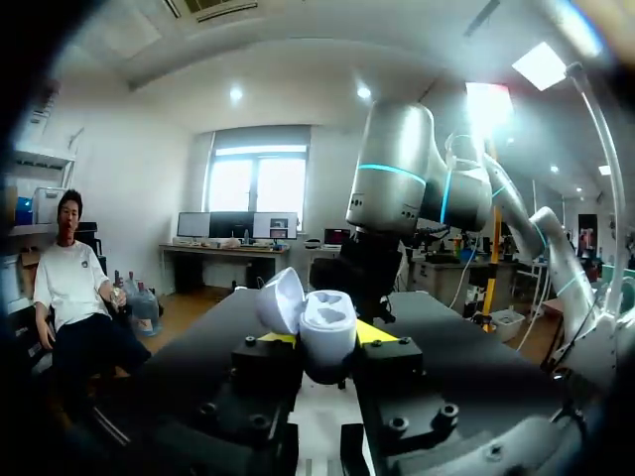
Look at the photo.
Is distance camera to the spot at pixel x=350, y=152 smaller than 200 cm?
nope
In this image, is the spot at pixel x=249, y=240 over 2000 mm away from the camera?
yep
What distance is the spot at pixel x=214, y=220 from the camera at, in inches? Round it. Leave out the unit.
97
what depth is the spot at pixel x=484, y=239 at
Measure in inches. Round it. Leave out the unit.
106
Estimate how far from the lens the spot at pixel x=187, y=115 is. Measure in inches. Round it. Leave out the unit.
80
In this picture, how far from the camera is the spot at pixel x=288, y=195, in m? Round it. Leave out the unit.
2.90
